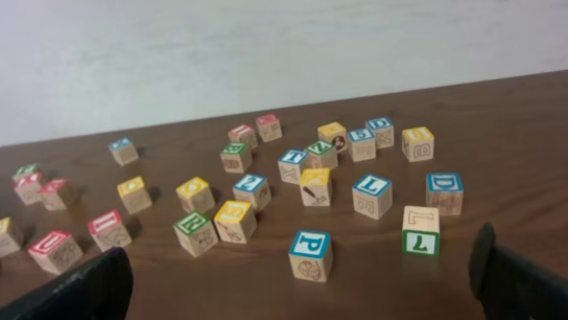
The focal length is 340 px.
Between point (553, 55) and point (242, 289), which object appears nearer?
point (242, 289)

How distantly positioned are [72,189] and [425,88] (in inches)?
22.78

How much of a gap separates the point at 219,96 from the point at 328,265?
422 mm

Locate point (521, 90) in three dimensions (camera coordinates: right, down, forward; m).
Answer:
(0.382, -0.112, 0.522)

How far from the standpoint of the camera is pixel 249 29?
0.560 m

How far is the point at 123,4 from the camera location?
0.552 metres

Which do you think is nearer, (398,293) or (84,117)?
(398,293)

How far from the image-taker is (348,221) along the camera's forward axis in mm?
349

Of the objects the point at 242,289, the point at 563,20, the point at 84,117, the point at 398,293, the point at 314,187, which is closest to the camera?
the point at 398,293

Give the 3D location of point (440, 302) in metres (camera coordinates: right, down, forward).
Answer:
(0.120, 0.109, 0.255)

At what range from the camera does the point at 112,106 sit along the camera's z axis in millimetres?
648

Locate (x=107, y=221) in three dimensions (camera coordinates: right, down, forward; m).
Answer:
(-0.189, 0.065, 0.371)

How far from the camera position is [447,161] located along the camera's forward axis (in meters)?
0.403

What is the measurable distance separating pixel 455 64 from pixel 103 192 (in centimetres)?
59.3

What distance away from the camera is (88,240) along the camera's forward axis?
39.9 centimetres

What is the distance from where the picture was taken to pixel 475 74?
57.2 cm

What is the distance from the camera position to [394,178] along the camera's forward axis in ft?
1.292

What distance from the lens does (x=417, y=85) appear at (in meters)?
0.589

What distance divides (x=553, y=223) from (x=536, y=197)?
0.038m

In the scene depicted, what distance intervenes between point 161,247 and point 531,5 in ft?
2.093

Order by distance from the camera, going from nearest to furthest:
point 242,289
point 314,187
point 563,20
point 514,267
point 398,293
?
point 514,267
point 398,293
point 242,289
point 314,187
point 563,20

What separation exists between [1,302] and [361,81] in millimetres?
557

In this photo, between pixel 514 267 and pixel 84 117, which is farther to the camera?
pixel 84 117
